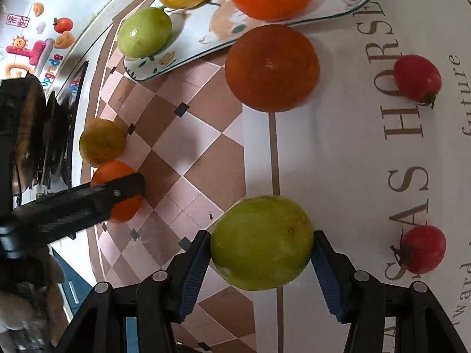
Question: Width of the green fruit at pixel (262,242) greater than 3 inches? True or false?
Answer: false

